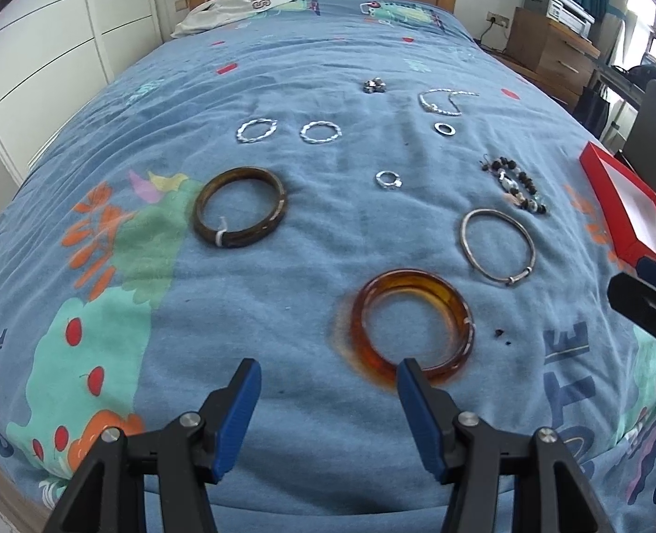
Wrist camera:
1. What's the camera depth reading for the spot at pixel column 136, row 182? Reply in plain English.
Roughly 23.4 centimetres.
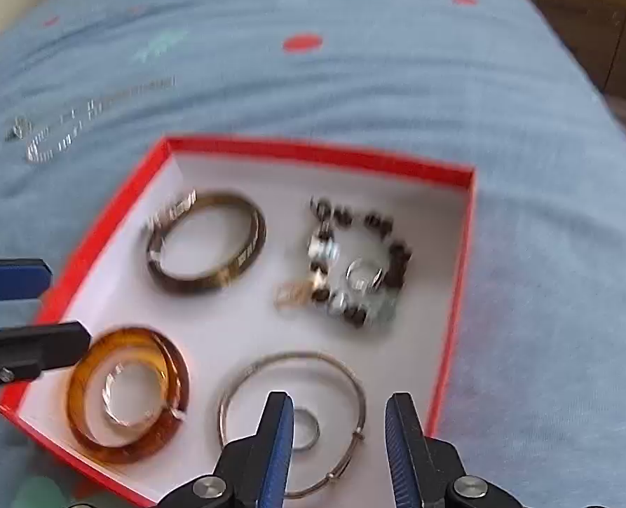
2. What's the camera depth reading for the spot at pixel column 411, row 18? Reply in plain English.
Roughly 48.6 centimetres.
